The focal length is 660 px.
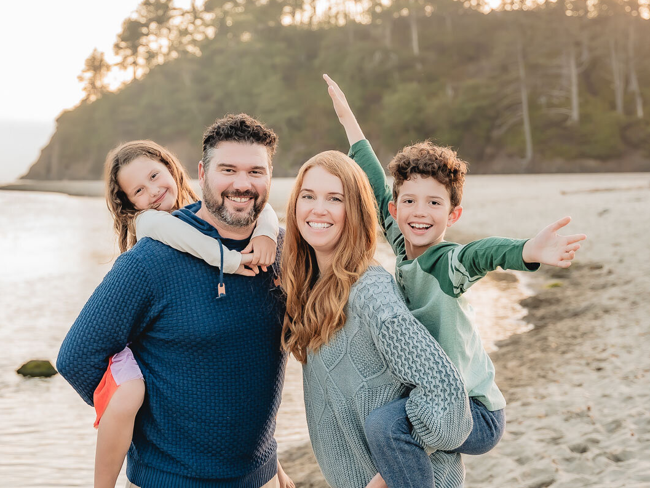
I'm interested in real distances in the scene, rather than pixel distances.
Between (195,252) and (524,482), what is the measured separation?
11.6 ft

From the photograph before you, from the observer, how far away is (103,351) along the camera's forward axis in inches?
81.2

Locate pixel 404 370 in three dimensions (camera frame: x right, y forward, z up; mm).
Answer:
(228, 1927, -362)

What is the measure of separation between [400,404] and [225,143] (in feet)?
3.36

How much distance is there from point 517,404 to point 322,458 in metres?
4.45

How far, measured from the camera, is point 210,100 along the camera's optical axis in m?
64.2

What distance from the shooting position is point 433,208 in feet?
8.07

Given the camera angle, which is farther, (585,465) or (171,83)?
(171,83)

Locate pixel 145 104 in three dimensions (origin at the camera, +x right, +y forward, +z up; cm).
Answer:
(-1881, 6803, 1457)

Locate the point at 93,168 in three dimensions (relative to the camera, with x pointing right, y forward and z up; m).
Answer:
(-27.11, 75.83, 8.88)

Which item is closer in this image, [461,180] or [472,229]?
[461,180]

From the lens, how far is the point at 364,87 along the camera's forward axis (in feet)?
177

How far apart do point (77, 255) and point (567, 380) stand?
1593cm

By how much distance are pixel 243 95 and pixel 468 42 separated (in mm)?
20076

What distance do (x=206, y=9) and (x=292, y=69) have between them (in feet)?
51.1

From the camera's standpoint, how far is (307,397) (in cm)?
225

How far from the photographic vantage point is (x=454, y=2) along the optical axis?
57.0 metres

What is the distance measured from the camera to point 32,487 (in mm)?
5348

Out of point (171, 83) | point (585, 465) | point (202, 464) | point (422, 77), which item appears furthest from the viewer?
point (171, 83)

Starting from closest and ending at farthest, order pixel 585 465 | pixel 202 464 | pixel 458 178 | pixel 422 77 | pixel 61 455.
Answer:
pixel 202 464
pixel 458 178
pixel 585 465
pixel 61 455
pixel 422 77

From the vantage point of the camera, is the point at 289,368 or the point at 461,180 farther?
the point at 289,368

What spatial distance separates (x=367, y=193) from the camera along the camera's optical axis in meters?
2.19

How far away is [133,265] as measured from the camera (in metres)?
2.08
